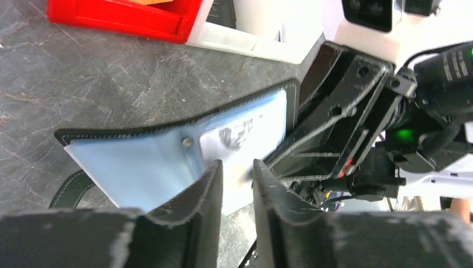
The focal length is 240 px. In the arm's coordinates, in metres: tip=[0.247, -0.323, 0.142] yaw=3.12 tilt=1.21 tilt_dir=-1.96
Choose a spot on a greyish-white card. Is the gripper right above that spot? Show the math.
Greyish-white card: at (245, 133)
Where the gripper would land: (145, 170)
Offset right in the image ≈ 0.004 m
Offset up in the image ≈ 0.020 m
Image right, in the arm's axes = (cos(yaw), sin(yaw)) = (cos(3.12), sin(3.12)) = (-1.000, 0.022)
Image up, in the arm's axes = (-sin(yaw), cos(yaw)) = (-0.022, -1.000)
Move = offset right · image right + offset up · image up = 0.004 · (-1.000, 0.022) + 0.020 · (-0.022, -1.000) = (-0.004, -0.020) m
Target = tip + move = (0.247, -0.323) + (-0.004, -0.020) = (0.243, -0.343) m
Distance to move = √((-0.004)² + (-0.020)²) = 0.02040 m
Lined up (within 0.02 m)? 0.02040 ≥ 0.02, so no
